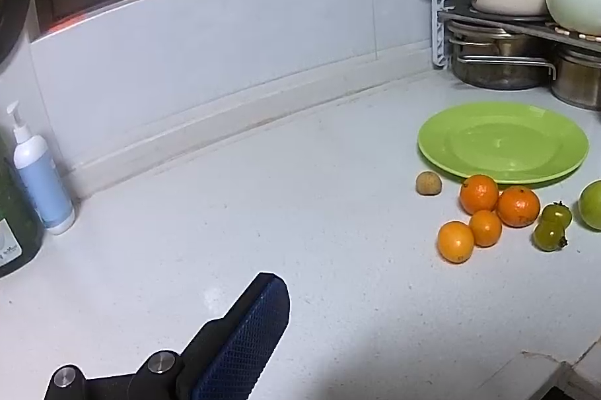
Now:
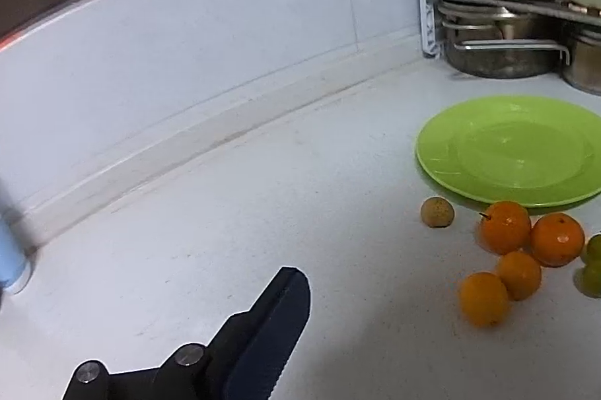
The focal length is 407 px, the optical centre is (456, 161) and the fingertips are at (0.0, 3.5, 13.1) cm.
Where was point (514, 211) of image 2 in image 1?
[485, 183]
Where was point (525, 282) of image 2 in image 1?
[488, 233]
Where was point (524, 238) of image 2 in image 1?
[492, 204]
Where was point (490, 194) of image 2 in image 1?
[472, 172]
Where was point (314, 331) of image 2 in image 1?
[321, 262]
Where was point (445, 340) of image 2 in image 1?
[423, 270]
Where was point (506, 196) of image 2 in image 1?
[484, 173]
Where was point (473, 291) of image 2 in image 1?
[446, 234]
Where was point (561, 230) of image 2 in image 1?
[520, 197]
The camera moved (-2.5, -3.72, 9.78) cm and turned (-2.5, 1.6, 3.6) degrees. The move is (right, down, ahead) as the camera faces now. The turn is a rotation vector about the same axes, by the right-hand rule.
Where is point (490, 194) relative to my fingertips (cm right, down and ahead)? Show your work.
Match in image 1: (472, 172)
Lens distortion: small
With the camera's turn undone = (472, 172) rotated by (2.5, -1.6, -3.6) degrees = (461, 154)
Disparity in y = 154 - 194 = -40 px
Pixels from centre = 154 - 161 = -7 px
Depth = (focal length × move down - pixels from centre × move ahead) / disparity = (407 × (-3.72) - (-7) × 9.78) / (-40) = (-1514.04 - (-68.46)) / (-40) = -1445.58 / (-40) = 36.1 cm
Right of the camera = (x - centre x) × depth / focal length = (490 - 456) × 36.1 / 407 = 3.0 cm
Down from the camera = (y - centre y) × depth / focal length = (194 - 161) × 36.1 / 407 = 2.9 cm
From the fingertips = (right, down, depth) - fingertips = (3.0, 2.9, 36.1) - (0.0, 3.5, 13.1) = (3.0, -0.6, 23.0) cm
Between the fingers? no
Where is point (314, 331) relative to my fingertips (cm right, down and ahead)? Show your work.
Match in image 1: (321, 262)
Lens distortion: too large to triangulate
Depth ≈ 25.8 cm
Right of the camera ≈ -10.1 cm
Down from the camera ≈ 12.1 cm
From the fingertips = (right, down, depth) - fingertips = (-10.1, 12.1, 25.8) - (0.0, 3.5, 13.1) = (-10.1, 8.6, 12.7) cm
Between the fingers? no
